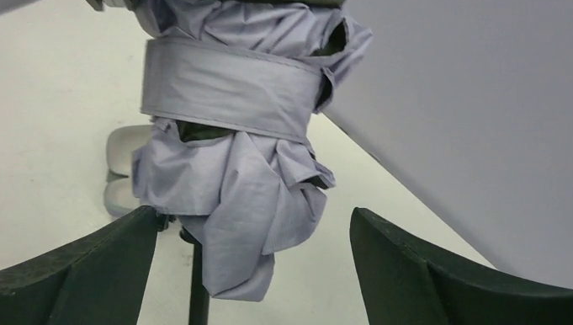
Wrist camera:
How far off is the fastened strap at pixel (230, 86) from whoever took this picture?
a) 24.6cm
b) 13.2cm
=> b
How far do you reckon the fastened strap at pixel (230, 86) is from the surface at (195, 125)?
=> 2.0cm
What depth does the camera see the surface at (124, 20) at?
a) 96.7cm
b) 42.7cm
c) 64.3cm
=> c
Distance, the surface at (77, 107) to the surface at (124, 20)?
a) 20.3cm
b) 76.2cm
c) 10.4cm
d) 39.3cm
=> a
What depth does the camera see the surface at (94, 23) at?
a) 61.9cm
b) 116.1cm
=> a
